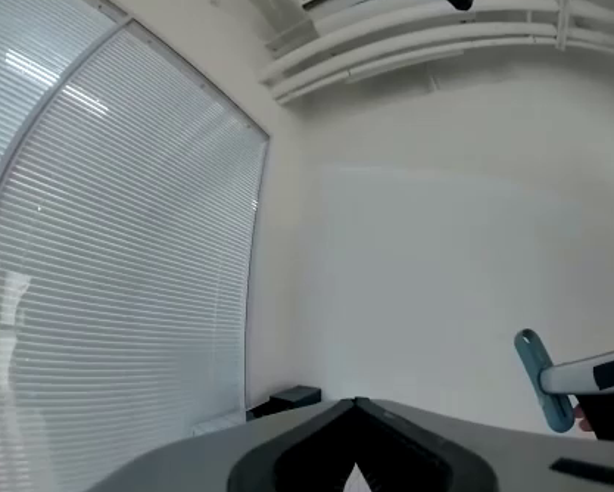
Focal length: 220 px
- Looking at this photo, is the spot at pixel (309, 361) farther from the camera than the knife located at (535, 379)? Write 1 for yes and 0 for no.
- 1
